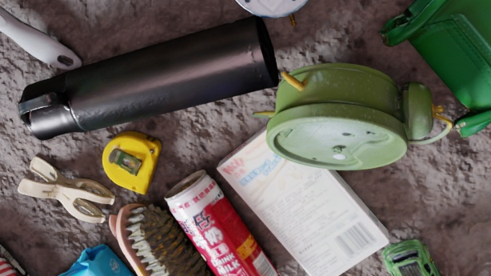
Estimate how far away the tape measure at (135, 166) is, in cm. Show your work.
Edge pixels: (140, 132), (120, 186)
Actual size across the line of sight ≈ 5.8 cm
Apparent size = √((140 - 120)² + (186 - 132)²) = 58 px
Focal length ≈ 730 px
Distance from the camera = focal length × actual size / apparent size = 730 × 5.8 / 58 = 73.0 cm
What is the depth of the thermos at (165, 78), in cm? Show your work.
Edge pixels: (18, 113), (273, 49)
Actual size across the line of sight ≈ 24.7 cm
Apparent size = √((273 - 18)² + (113 - 49)²) = 263 px
Distance from the camera = focal length × actual size / apparent size = 730 × 24.7 / 263 = 68.6 cm
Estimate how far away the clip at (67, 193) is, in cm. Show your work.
Edge pixels: (29, 164), (114, 202)
Actual size across the line of sight ≈ 9.7 cm
Apparent size = √((114 - 29)² + (202 - 164)²) = 93 px
Distance from the camera = focal length × actual size / apparent size = 730 × 9.7 / 93 = 76.1 cm
